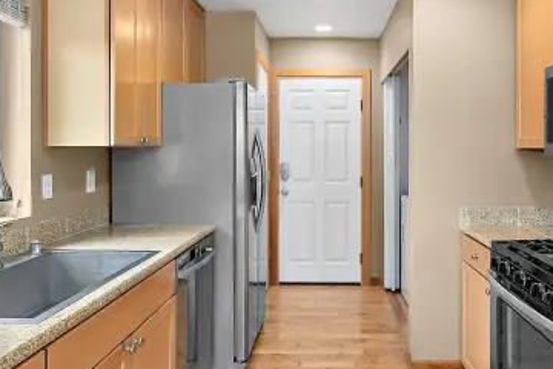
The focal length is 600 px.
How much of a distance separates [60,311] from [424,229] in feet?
7.33

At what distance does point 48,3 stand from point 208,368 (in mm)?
2083

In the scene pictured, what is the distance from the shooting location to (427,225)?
338 centimetres

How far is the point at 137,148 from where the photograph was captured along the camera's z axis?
138 inches

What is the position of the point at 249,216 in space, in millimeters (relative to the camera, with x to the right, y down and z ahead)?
(-156, 186, 3657)

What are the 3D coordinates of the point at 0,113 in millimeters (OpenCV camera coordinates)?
(-1151, -304, 2619)

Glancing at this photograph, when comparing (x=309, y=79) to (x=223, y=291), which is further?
(x=309, y=79)

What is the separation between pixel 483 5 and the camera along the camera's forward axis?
329 cm

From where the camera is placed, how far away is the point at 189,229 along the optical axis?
3280 millimetres

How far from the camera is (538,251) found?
2338 mm

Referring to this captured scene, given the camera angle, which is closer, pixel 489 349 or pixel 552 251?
pixel 552 251

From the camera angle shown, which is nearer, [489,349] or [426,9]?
[489,349]

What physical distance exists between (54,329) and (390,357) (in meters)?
2.63

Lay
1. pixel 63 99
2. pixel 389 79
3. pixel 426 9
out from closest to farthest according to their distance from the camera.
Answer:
pixel 63 99 → pixel 426 9 → pixel 389 79

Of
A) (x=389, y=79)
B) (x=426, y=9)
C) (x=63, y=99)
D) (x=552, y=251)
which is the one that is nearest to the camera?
(x=552, y=251)

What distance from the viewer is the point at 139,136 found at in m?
3.13

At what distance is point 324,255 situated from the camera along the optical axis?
574 cm

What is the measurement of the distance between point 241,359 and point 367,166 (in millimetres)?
2595

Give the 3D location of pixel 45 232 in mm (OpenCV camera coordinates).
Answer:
(-1008, 208, 2749)

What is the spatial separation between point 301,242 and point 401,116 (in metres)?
1.53

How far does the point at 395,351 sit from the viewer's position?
3844 mm

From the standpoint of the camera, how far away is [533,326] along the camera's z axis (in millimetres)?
2100

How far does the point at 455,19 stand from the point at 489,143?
73 centimetres
